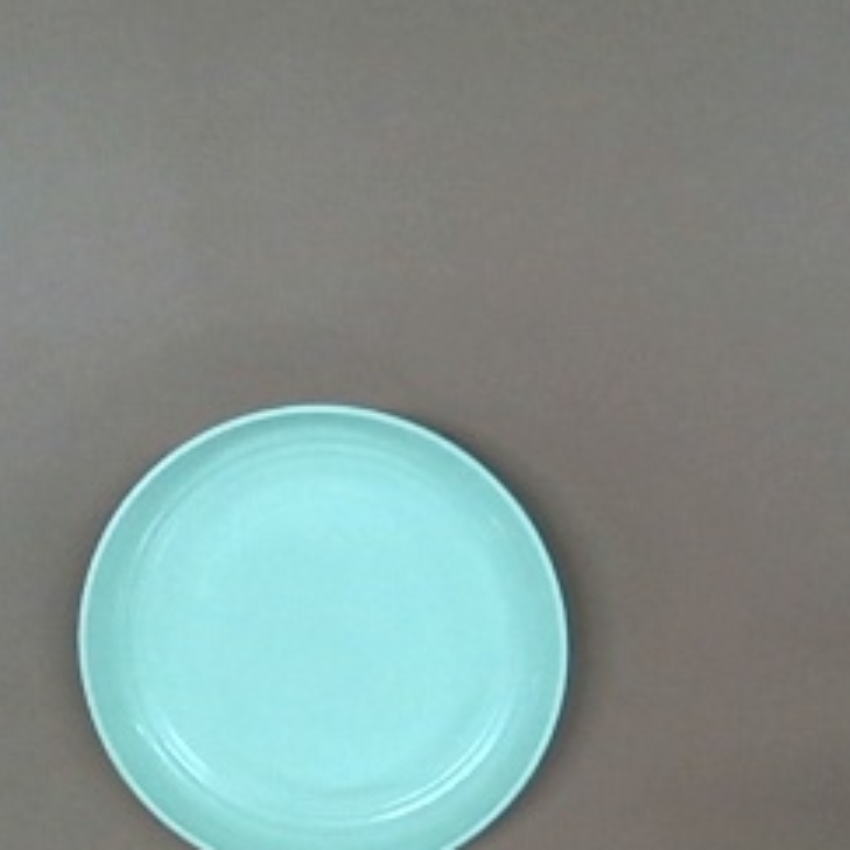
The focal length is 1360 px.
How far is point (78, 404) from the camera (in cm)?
56.0
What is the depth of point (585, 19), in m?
0.528
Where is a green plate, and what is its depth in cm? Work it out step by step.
Location: (327, 648)
Edge pixels: (82, 645), (564, 645)
Size in the image = 564 - 82 = 482 px
Real size ≈ 19.8 cm
Distance from the camera = focal length · real size / size in the image = 1360 · 19.8 / 482 = 55.9 cm
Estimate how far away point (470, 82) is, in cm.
53.3
